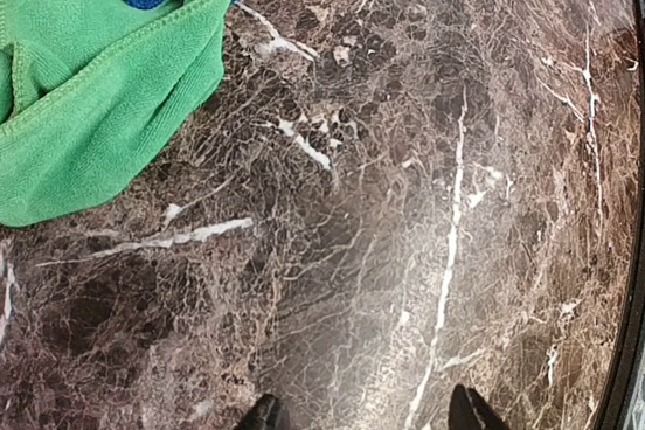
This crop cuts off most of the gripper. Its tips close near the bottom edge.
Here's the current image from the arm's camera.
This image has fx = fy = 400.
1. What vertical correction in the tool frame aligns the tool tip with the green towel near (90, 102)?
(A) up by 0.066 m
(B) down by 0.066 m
A
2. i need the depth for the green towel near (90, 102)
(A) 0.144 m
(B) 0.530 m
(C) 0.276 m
A
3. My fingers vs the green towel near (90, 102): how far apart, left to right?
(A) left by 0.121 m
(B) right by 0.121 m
A
